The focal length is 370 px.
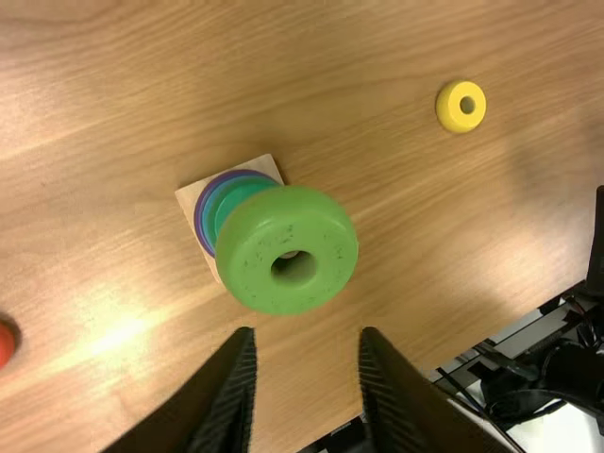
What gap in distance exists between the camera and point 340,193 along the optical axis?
0.346 metres

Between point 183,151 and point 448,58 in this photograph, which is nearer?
point 183,151

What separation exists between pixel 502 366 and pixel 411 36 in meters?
0.364

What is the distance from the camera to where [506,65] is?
15.15 inches

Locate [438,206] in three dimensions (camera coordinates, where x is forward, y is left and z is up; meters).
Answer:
(0.376, -0.136, 0.019)

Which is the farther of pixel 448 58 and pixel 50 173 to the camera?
pixel 448 58

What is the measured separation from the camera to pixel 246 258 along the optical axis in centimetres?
12.4

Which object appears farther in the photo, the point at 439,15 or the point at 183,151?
the point at 439,15

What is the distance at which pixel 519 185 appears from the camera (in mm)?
402

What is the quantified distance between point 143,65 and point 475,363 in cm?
46.0

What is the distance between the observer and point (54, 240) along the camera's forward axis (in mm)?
285

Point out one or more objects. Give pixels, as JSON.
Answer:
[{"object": "light green ring", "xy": [250, 265]}]

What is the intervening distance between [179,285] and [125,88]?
0.165 metres

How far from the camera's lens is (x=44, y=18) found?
27.2 cm

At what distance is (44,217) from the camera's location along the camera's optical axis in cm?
28.2

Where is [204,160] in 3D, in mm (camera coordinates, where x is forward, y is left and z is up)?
(311, 85, 54)

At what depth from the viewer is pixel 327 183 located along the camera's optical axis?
34.2cm

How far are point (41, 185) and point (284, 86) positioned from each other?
8.25 inches
